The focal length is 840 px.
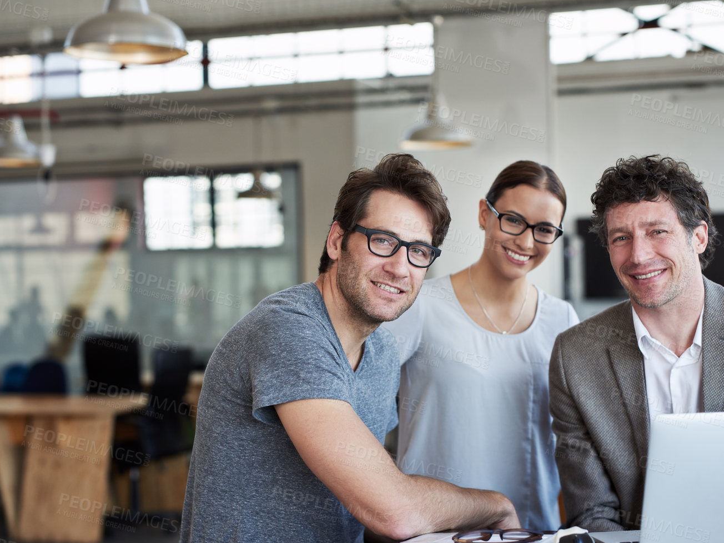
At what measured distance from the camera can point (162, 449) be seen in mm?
5737

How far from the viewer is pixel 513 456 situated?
2354mm

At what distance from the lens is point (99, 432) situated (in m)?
5.60

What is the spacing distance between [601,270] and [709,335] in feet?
25.0

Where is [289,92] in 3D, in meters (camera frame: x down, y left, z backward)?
(-2.19, 0.89, -10.39)

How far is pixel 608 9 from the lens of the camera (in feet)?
30.0

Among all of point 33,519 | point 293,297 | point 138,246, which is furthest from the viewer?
point 138,246

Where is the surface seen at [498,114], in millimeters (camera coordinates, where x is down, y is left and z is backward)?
(-1522, -1331, -8145)

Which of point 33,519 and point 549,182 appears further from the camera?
point 33,519

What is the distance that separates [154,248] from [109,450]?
17.6 feet

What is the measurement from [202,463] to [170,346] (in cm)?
894

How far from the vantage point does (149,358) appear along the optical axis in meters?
10.3

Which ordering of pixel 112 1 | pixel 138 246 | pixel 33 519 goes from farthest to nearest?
pixel 138 246 > pixel 33 519 > pixel 112 1

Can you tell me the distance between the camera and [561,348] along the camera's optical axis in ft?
6.83

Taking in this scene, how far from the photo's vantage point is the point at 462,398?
7.72 feet

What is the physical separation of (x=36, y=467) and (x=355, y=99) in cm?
601

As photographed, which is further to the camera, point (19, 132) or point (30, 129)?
point (30, 129)

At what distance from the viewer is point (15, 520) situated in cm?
585

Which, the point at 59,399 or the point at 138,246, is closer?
the point at 59,399

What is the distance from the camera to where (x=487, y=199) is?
249cm

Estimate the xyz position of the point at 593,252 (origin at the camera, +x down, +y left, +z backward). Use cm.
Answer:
(-21, -259, -932)

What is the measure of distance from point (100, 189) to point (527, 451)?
375 inches

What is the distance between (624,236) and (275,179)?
8799 millimetres
